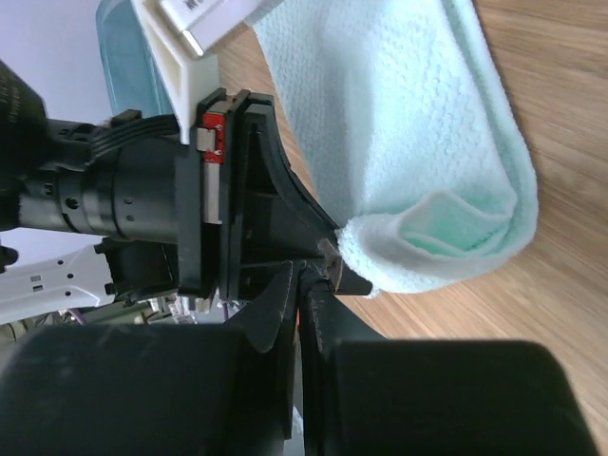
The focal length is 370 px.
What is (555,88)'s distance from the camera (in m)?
0.123

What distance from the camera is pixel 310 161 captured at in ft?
0.760

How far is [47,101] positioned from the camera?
57.0 centimetres

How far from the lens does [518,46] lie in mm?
130

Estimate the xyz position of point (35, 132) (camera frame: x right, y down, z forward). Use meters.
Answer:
(-0.105, -0.037, 0.144)

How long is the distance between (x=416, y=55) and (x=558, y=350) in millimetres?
130

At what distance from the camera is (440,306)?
0.192 meters

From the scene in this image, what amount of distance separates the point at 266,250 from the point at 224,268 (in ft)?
0.077

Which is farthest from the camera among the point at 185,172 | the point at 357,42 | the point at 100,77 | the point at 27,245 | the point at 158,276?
the point at 27,245

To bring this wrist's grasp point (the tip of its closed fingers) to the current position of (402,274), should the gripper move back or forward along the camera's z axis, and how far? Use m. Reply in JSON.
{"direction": "forward", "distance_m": 0.019}

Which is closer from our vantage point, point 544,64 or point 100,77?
point 544,64

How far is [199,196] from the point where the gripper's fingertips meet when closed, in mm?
53

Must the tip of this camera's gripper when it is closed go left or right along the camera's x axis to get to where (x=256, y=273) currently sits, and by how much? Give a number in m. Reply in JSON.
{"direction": "left", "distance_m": 0.023}

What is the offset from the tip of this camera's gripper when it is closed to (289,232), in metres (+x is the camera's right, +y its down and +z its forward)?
(-0.005, -0.016, 0.043)

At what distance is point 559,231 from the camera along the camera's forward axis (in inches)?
5.20

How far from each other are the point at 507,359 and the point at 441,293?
165 millimetres

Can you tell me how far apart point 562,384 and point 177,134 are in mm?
172

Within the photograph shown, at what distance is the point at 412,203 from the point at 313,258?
6.0 cm

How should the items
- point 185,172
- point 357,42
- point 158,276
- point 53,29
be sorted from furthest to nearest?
point 53,29 > point 158,276 > point 357,42 > point 185,172

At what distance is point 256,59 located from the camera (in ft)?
1.003

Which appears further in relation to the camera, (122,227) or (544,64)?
(122,227)

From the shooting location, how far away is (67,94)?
0.579m

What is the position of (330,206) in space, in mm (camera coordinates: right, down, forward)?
(15, -13, 233)

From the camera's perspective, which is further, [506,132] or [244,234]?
[244,234]

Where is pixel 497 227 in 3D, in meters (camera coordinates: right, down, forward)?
(0.075, 0.000, 0.144)

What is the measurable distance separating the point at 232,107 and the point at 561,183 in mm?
125

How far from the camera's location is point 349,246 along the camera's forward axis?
19.5 cm
